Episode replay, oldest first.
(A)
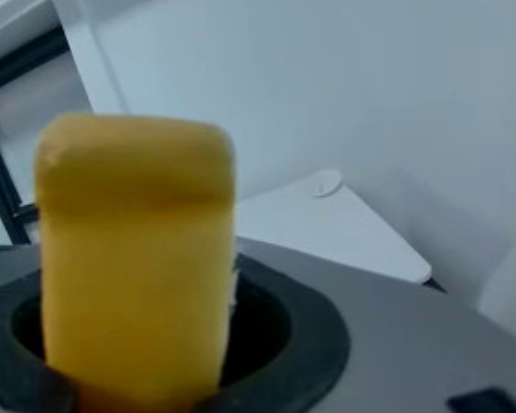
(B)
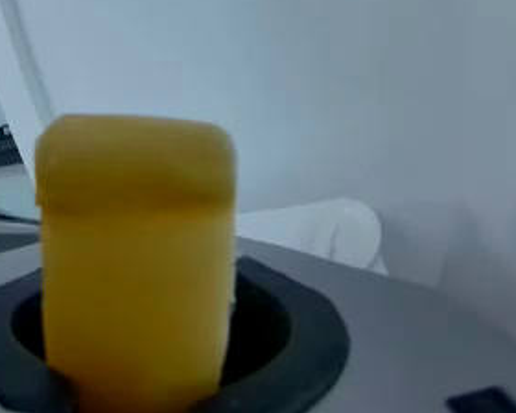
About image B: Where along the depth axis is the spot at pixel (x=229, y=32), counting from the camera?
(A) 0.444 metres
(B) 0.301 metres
(A)
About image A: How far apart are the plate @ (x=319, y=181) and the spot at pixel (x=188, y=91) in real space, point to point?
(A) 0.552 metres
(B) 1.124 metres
(A)
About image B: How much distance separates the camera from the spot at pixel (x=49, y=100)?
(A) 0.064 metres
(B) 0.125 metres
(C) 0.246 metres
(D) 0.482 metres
(D)
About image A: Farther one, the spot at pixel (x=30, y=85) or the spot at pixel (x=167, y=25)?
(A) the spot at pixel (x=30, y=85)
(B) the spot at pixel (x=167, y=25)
(A)
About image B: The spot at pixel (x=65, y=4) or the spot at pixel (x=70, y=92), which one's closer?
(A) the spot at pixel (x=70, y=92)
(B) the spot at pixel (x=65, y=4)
(B)
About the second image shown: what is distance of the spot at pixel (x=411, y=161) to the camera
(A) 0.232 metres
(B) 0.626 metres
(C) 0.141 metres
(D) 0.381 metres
(B)
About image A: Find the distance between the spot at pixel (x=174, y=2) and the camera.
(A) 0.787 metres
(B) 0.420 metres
(A)
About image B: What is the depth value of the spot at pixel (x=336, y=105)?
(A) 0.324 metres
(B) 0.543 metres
(B)
